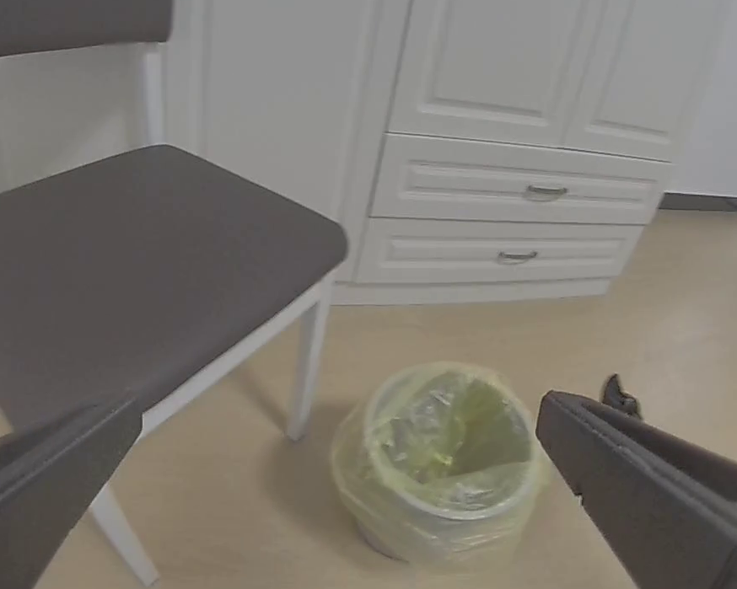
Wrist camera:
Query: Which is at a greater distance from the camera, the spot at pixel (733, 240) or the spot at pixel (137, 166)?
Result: The spot at pixel (733, 240).
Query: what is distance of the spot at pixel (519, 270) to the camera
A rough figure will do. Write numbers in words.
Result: One hundred nine centimetres.
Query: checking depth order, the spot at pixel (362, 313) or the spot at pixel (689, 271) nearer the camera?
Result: The spot at pixel (362, 313).
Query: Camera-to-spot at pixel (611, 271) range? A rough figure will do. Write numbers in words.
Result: One hundred eighteen centimetres.
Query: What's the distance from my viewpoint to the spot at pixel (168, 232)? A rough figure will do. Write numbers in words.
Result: Forty-three centimetres.
